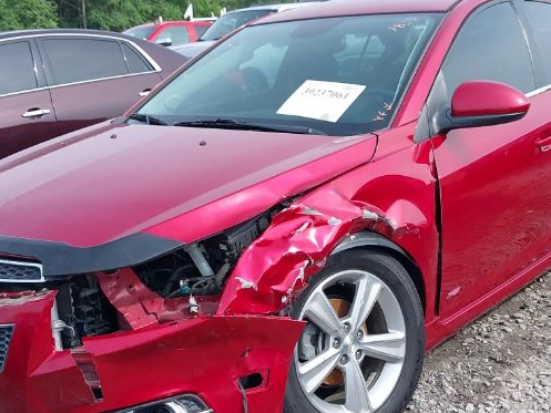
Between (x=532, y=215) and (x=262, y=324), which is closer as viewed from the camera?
(x=262, y=324)

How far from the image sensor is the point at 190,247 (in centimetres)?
245

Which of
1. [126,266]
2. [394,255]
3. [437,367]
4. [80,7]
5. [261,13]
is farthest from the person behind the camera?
[80,7]

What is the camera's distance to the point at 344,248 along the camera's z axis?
264 centimetres

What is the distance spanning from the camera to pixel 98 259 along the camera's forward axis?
2.31 m

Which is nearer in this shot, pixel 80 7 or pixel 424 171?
pixel 424 171

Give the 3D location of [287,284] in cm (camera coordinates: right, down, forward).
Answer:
(4, 24, 244)

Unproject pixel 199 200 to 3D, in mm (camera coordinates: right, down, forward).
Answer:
(-243, -17, 2479)

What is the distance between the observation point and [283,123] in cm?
314

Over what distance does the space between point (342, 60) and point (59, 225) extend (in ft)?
5.01

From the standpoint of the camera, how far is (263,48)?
3848 mm

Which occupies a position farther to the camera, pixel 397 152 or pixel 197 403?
pixel 397 152

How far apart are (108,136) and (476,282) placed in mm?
1723

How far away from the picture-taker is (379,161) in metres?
2.87

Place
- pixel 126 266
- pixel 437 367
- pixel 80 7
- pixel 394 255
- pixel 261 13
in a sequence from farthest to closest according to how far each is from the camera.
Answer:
pixel 80 7, pixel 261 13, pixel 437 367, pixel 394 255, pixel 126 266

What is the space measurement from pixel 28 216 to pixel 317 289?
39.2 inches

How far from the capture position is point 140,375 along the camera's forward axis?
7.57ft

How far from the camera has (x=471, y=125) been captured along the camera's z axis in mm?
3078

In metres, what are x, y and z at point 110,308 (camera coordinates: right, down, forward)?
(-0.51, 0.32, 2.40)

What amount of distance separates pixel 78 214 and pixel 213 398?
2.42 ft

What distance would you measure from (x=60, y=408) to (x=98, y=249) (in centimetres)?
50

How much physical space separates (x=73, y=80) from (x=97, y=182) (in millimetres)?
4226

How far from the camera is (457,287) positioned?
3229 mm
